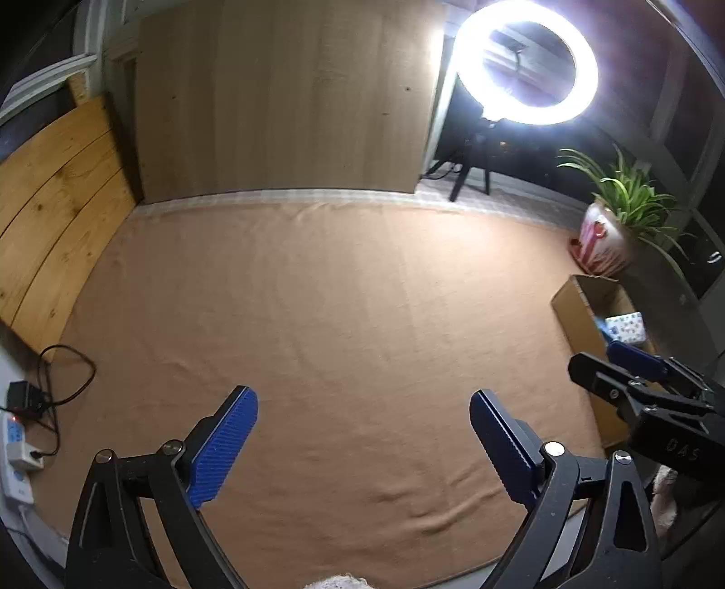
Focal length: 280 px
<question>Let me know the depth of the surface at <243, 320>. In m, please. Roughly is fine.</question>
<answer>The surface at <243, 320> sits about 0.29 m away.</answer>
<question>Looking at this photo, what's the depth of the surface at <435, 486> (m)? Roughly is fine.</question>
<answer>The camera is 0.21 m from the surface at <435, 486>.</answer>
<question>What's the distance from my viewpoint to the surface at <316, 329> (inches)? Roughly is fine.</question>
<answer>I'd estimate 12 in.</answer>
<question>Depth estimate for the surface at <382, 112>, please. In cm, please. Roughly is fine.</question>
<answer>I'd estimate 40 cm.</answer>
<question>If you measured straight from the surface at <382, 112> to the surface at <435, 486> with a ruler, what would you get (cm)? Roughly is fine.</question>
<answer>Roughly 54 cm in a straight line.</answer>
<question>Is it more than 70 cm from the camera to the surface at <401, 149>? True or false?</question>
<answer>False</answer>
